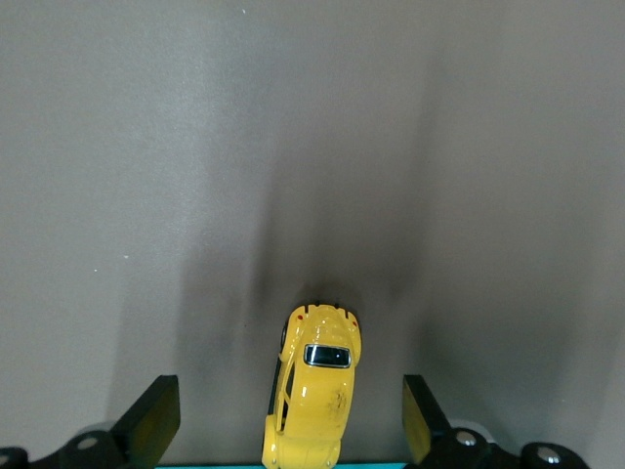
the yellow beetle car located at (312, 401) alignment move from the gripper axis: 0.9 cm to the right, 2.5 cm down
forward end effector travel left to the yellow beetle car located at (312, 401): 3.0 cm
